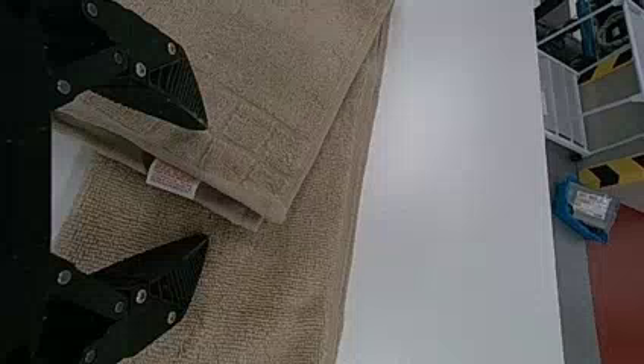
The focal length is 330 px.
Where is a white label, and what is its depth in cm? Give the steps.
Position in the image: (169, 178)
Edges: (149, 170), (197, 188)
Size in pixels = √((197 − 149)² + (188 − 170)²) = 51 px
True size ≈ 2.7 cm
Depth = focal length × true size ÷ size in pixels = 330 × 2.7 ÷ 51 = 17.5 cm
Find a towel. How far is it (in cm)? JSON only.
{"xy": [278, 50], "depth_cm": 24.1}
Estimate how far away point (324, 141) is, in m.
0.24
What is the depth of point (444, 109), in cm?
31.5
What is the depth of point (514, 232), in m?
0.31
